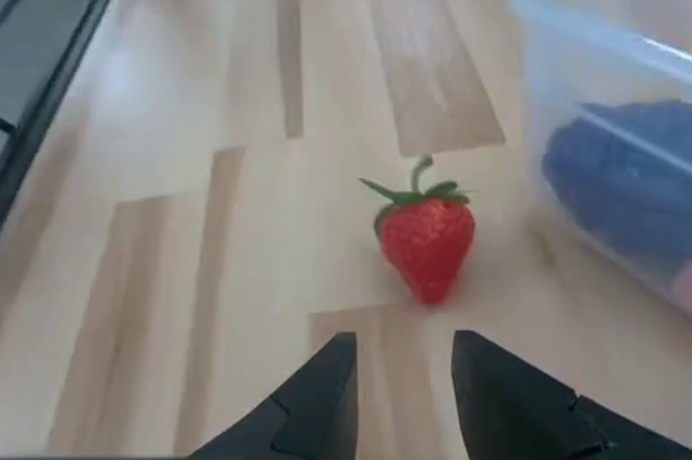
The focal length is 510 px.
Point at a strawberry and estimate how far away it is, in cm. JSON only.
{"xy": [423, 226], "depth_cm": 16.8}
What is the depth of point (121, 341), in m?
0.18
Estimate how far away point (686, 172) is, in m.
0.12
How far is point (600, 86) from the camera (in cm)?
12.6
